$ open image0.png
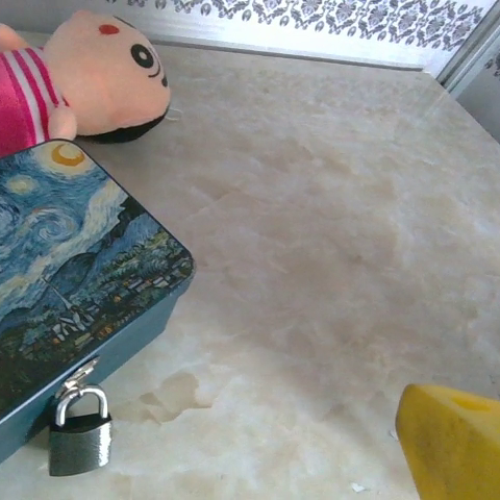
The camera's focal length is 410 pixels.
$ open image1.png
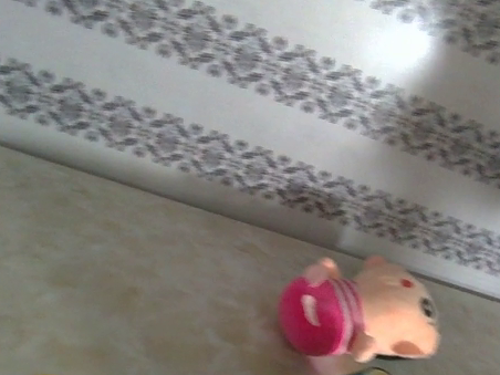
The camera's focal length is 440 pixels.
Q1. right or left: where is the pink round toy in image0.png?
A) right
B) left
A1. B) left

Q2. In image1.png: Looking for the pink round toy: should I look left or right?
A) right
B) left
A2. A) right

